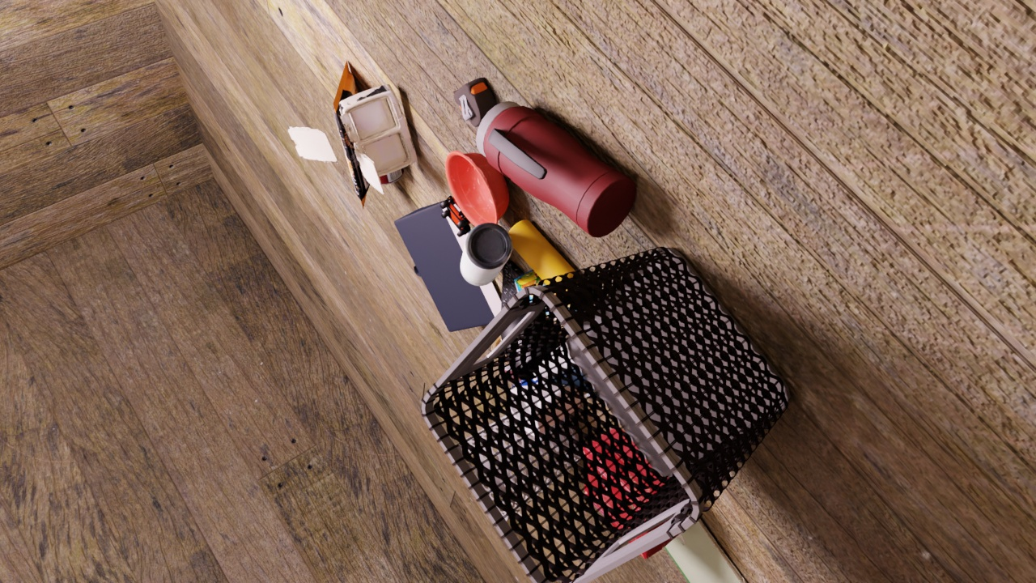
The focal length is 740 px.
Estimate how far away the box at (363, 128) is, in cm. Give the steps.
Opposite edges: (299, 155), (399, 102)
Physical size across the line of sight ≈ 18.5 cm
Size in the image = sqrt((399 - 299)^2 + (155 - 102)^2) = 113 px
Distance = focal length * physical size / size in the image = 740 * 18.5 / 113 = 121.2 cm
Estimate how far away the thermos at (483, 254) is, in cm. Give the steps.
Opposite edges: (484, 223), (484, 285)
Physical size across the line of sight ≈ 9.4 cm
Size in the image = 285 - 223 = 62 px
Distance = focal length * physical size / size in the image = 740 * 9.4 / 62 = 112.2 cm
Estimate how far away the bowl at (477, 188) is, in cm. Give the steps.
Opposite edges: (475, 152), (475, 226)
Physical size across the line of sight ≈ 10.8 cm
Size in the image = 226 - 152 = 74 px
Distance = focal length * physical size / size in the image = 740 * 10.8 / 74 = 108.0 cm
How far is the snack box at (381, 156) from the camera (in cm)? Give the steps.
Opposite edges: (379, 138), (396, 181)
Physical size across the line of sight ≈ 8.3 cm
Size in the image = sqrt((396 - 379)^2 + (181 - 138)^2) = 46 px
Distance = focal length * physical size / size in the image = 740 * 8.3 / 46 = 133.5 cm
